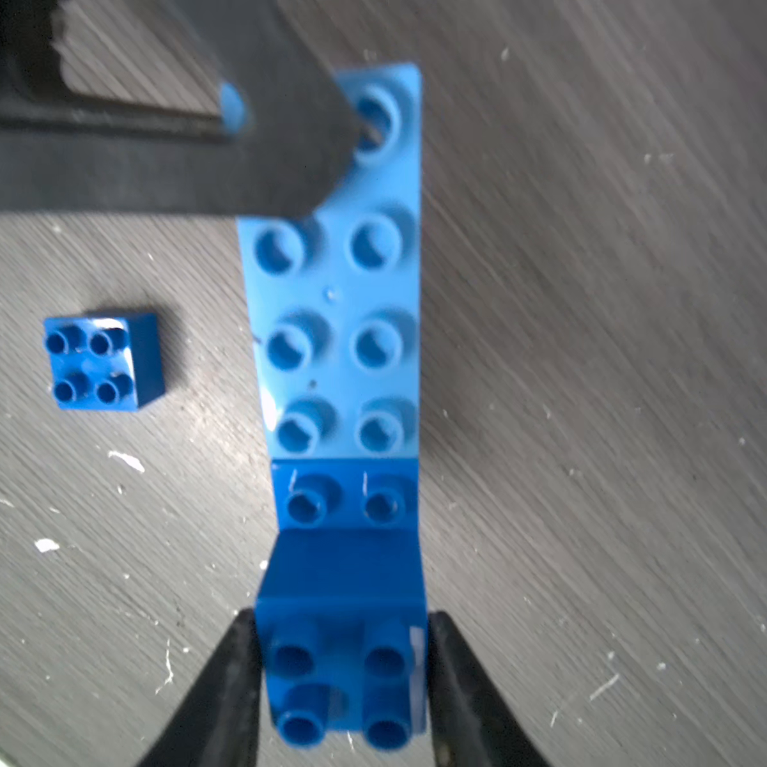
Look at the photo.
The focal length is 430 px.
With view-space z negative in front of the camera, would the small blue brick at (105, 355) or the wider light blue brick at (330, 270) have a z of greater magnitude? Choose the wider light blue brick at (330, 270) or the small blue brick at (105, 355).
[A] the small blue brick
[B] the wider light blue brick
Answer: A
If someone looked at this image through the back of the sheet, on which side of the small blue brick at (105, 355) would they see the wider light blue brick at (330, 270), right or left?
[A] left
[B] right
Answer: A
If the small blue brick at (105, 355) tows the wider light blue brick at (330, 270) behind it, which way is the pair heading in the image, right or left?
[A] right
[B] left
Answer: B
